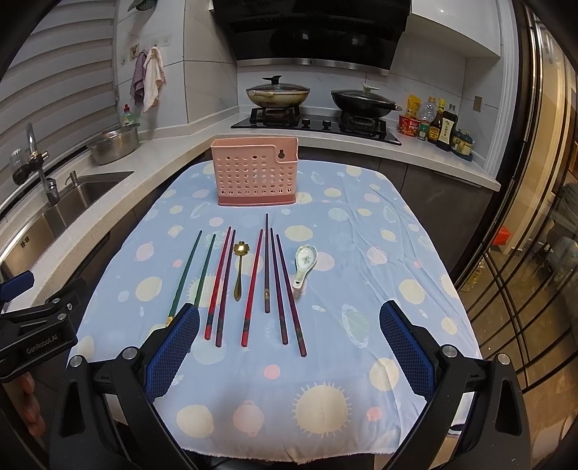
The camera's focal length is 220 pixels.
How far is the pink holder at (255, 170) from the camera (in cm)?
47.4
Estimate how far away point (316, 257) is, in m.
0.38
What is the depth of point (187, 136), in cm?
82.3
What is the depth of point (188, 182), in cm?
59.3
